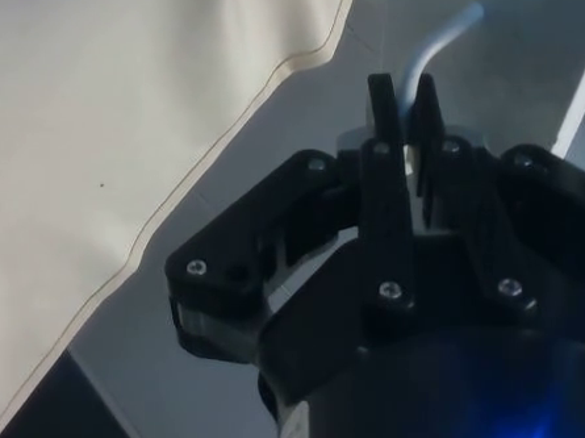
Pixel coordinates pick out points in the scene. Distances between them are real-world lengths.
Give an estimate of the distance between the point at [270, 8] and the point at [325, 140].

30.7 inches

Who is nearer to the camera, the point at [356, 117] or the point at [270, 8]?

the point at [270, 8]

Find the depth of the point at [23, 216].

24.7 inches

How far into the scene is the point at [137, 322], counting from the camera?

61.8 inches

Give me the range from the camera to the point at [183, 96].

25.6 inches

